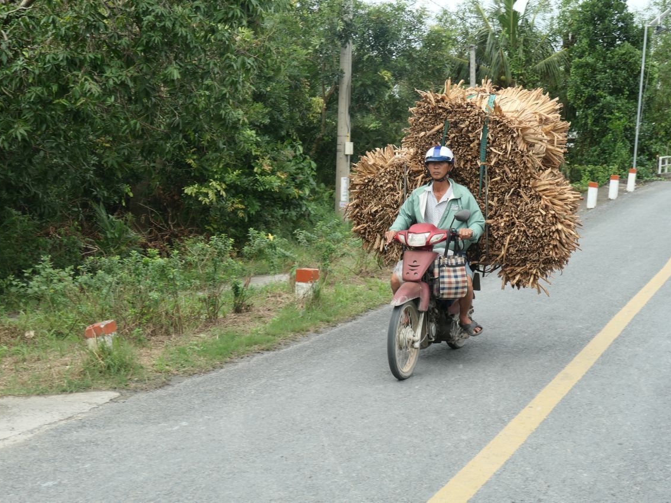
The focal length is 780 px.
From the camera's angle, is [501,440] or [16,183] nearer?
[501,440]

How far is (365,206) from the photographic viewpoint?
7.90 metres

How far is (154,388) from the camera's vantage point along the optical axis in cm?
613

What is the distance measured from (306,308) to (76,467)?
449 cm

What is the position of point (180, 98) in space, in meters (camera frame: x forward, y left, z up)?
(10.02, 1.98, 1.96)

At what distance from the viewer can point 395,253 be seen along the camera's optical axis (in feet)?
24.9

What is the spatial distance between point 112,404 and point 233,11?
498cm

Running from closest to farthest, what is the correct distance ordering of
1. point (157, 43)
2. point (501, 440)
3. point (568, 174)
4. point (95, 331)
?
point (501, 440), point (95, 331), point (157, 43), point (568, 174)

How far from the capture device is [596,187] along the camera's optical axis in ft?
64.4

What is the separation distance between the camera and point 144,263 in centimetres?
977

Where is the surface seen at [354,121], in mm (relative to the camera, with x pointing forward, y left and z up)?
(24059, -582, 4011)

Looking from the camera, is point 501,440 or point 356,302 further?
point 356,302

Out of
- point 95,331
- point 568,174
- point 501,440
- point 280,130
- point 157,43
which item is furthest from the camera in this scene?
point 568,174

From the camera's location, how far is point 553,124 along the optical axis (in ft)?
24.1

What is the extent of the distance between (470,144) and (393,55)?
51.0ft

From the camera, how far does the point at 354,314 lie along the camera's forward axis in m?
8.98

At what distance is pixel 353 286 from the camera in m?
10.6

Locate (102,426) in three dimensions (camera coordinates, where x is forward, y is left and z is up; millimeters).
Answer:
(5187, 1538, -1160)

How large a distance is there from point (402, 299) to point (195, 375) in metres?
1.85

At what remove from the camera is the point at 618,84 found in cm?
2947

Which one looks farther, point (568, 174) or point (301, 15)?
point (568, 174)

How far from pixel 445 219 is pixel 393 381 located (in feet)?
4.91

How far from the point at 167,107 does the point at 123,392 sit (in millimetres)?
5036
